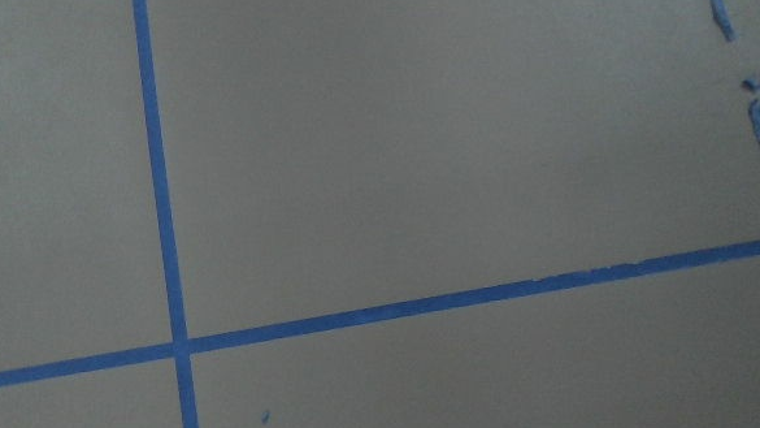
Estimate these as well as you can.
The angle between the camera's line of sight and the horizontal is 76°.
